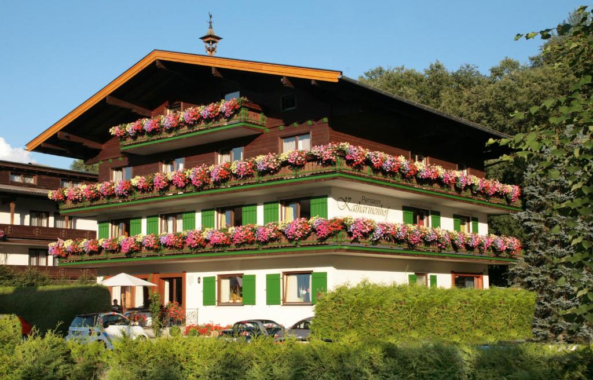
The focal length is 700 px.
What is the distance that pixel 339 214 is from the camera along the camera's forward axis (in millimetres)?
30359

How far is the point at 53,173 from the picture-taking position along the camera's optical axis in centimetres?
5531

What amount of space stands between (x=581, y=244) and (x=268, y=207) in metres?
25.1

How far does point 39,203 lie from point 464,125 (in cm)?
3427

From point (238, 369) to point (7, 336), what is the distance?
7106 mm

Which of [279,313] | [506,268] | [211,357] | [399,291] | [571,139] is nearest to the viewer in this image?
[571,139]

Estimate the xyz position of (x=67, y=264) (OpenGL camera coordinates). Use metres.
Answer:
(-12.93, -4.20, -39.69)

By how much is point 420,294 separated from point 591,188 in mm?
17642

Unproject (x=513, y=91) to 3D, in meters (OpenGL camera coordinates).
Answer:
(16.10, 7.27, -52.06)

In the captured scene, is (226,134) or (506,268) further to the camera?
(506,268)

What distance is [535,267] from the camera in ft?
127

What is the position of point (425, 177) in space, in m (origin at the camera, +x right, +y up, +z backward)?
(6.12, 0.59, -33.25)

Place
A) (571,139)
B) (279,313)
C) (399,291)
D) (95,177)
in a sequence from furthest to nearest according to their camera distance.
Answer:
(95,177)
(279,313)
(399,291)
(571,139)

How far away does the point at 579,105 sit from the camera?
26.1 ft

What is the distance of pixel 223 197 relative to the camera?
33844 mm

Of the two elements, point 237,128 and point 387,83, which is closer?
point 237,128

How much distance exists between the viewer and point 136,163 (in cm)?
3997

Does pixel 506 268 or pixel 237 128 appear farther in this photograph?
pixel 506 268

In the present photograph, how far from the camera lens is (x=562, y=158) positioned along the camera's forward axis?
8250 mm

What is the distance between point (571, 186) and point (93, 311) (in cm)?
3090

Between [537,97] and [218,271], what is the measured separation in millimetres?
28483

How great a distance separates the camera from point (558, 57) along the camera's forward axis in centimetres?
900

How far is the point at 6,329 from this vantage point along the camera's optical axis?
1680cm
